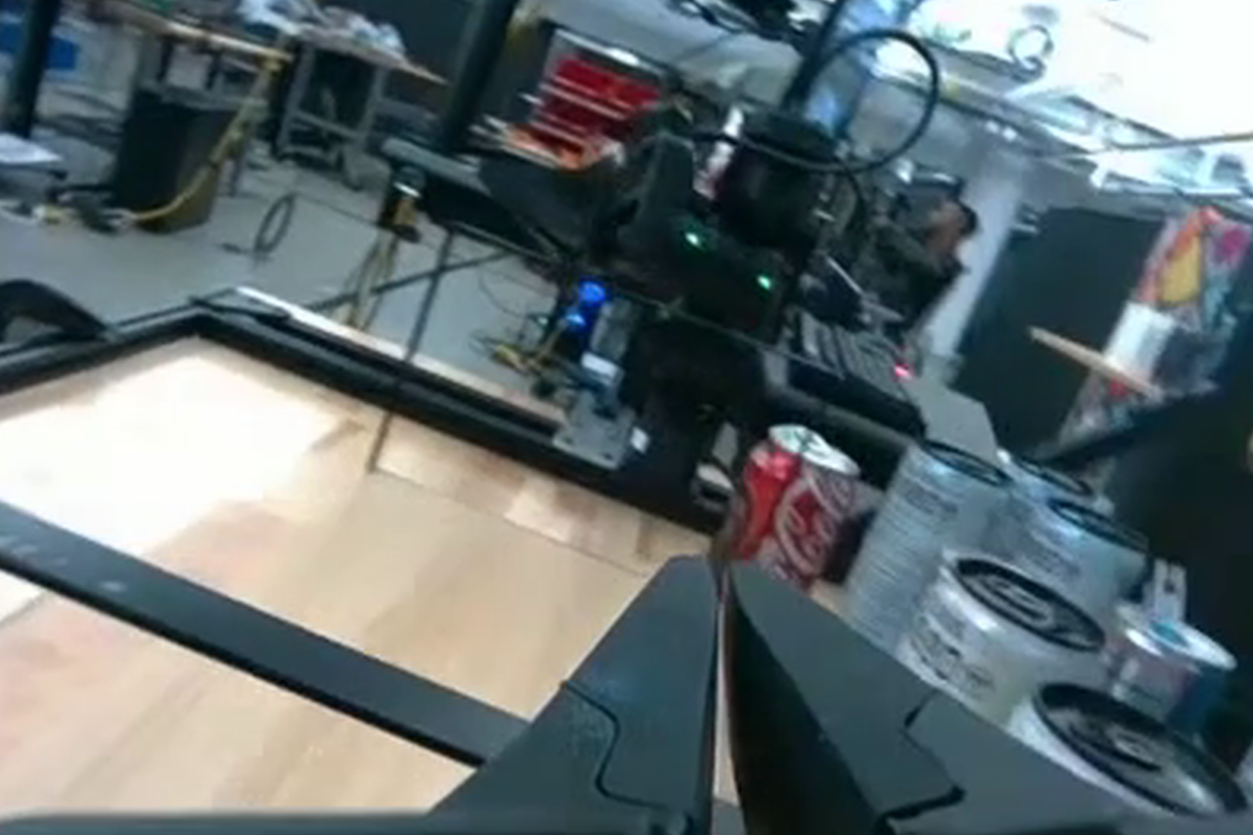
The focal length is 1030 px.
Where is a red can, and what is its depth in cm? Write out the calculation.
Pixel: (795, 488)
Endpoints: (738, 489), (839, 527)
Span in the image = sqrt((839 - 738)**2 + (527 - 489)**2) = 108 px
True span ~ 6.0 cm
Distance from the camera = focal length * true span / span in the image = 1030 * 6.0 / 108 = 57.2 cm
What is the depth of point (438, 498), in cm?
53.1
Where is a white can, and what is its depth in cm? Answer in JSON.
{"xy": [1001, 640], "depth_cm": 31.7}
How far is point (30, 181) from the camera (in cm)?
400.3
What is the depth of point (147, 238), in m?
4.188
